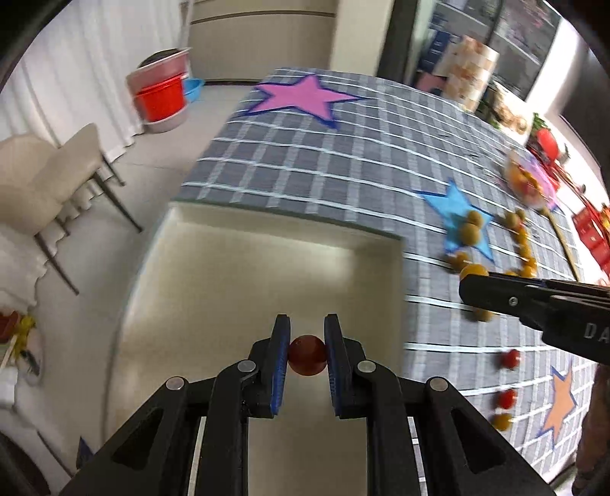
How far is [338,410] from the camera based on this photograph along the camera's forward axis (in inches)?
2.64

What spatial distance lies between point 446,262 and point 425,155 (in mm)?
174

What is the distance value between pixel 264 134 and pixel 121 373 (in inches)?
12.27

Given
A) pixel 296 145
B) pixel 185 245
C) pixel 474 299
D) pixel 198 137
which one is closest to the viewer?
pixel 474 299

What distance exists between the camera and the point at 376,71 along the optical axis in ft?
3.311

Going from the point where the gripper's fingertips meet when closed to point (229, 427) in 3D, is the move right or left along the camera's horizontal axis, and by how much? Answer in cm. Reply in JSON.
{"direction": "left", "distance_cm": 2.1}

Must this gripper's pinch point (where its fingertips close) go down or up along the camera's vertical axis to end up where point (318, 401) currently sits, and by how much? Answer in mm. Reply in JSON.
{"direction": "down", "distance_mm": 68}

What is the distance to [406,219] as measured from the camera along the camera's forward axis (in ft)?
0.762

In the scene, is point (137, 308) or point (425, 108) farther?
point (425, 108)

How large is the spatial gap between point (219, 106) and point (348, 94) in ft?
4.325

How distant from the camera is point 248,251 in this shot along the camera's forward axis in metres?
0.200

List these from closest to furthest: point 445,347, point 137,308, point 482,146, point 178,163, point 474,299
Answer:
point 474,299 → point 137,308 → point 445,347 → point 482,146 → point 178,163

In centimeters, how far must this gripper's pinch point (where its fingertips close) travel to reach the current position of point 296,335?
4.7

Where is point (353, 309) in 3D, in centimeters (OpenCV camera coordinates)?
(3.7, 3.9, 18.4)

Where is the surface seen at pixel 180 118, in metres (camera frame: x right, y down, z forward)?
(-0.790, -0.889, 1.114)

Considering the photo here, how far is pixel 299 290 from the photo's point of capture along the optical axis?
0.615 ft

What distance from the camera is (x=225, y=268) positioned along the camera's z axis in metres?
0.190

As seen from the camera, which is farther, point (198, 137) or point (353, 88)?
point (198, 137)

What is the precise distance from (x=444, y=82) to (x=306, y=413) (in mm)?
1461

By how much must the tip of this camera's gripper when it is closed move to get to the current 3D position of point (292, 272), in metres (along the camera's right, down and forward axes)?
(-0.012, -0.025, 0.064)

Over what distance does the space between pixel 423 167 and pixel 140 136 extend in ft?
5.495

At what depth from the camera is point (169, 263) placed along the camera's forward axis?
0.185 metres

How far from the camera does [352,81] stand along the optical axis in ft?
1.260

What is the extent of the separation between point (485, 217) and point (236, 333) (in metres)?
0.327

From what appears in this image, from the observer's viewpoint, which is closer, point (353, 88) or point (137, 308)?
point (137, 308)

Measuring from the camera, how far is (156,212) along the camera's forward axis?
0.856m

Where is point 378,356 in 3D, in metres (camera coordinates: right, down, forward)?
(0.055, 0.075, 0.167)
